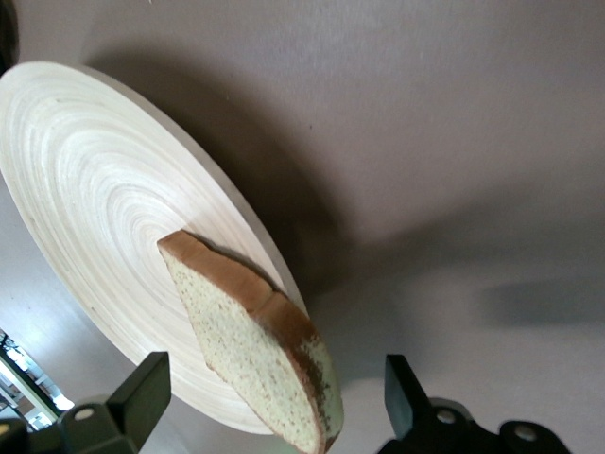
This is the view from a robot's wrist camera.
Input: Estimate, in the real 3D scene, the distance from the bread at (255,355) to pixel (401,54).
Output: Approximately 151 millimeters.
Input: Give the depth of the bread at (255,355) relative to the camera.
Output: It's 186 millimeters away.
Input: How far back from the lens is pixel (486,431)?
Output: It's 104 millimeters away.
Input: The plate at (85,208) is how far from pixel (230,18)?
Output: Approximately 206 millimeters.
